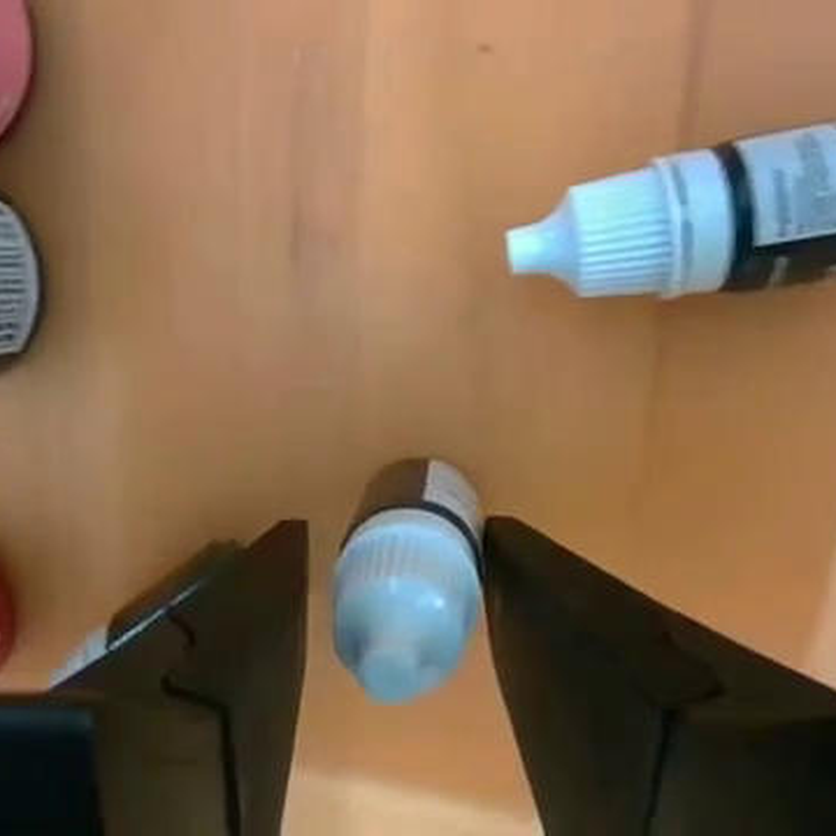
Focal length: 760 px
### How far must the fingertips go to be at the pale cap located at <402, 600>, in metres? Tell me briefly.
The pale cap located at <402, 600> is located 0.028 metres from the end effector's fingertips.

